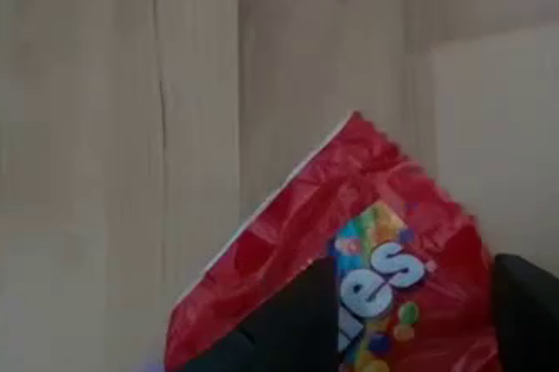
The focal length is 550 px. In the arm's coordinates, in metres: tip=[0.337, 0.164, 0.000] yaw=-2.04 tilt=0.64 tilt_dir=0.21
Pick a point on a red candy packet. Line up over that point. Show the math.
Red candy packet: at (359, 209)
Going straight down, the gripper lands at: (406, 277)
Gap right in the picture ≈ -0.009 m
Gap up in the picture ≈ 0.014 m
Picture right, in the arm's axes = (cos(yaw), sin(yaw)) = (cos(-2.04), sin(-2.04)) = (-0.452, -0.892)
Picture up, in the arm's axes = (-sin(yaw), cos(yaw)) = (0.892, -0.452)
Move = gap right * picture right + gap up * picture up = -0.009 * (-0.452, -0.892) + 0.014 * (0.892, -0.452) = (0.017, 0.002) m
Target = tip + move = (0.337, 0.164) + (0.017, 0.002) = (0.354, 0.166) m
Length of the move = sqrt(0.017^2 + 0.002^2) = 0.017 m
Lined up already (within 0.02 m)? 0.017 < 0.02, so yes
